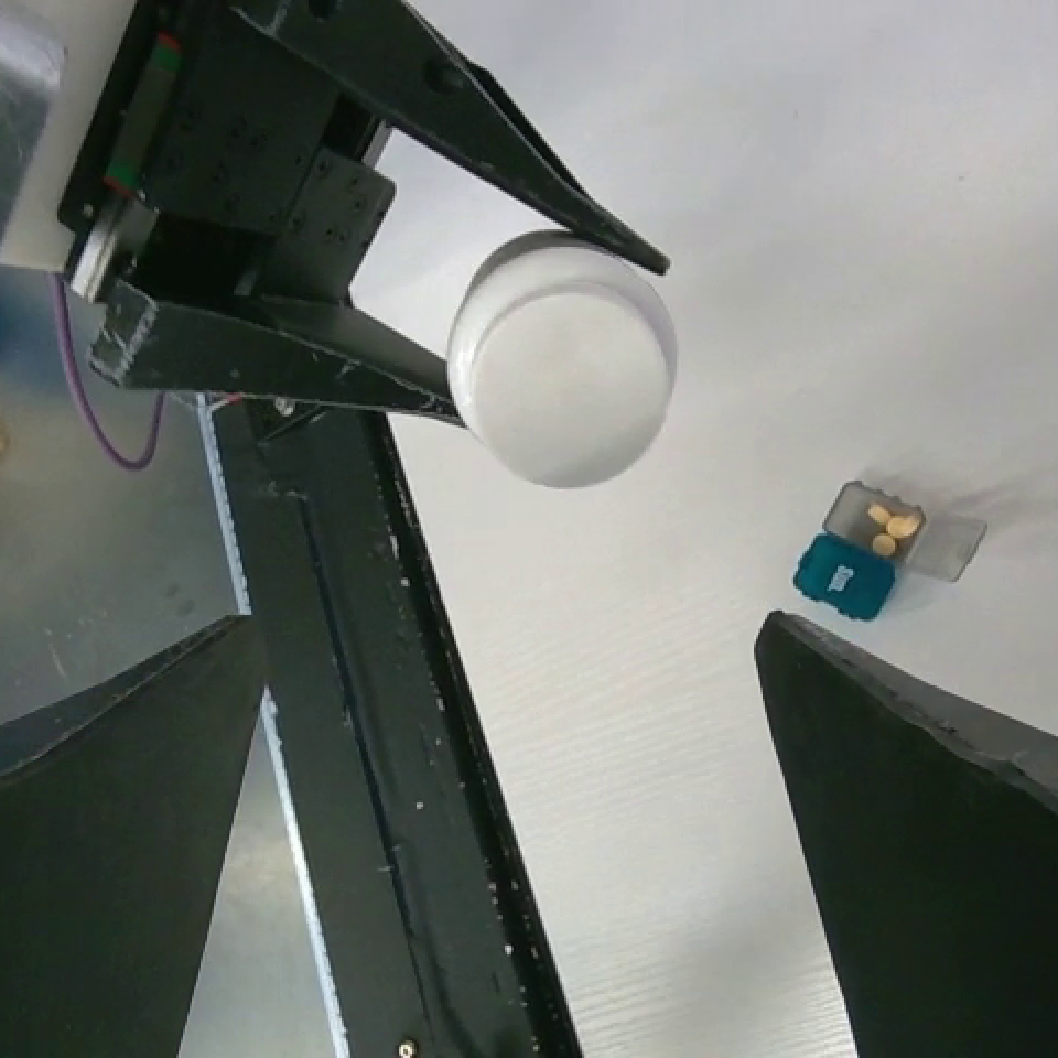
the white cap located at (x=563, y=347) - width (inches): 1.9
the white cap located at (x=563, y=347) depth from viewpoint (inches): 6.4
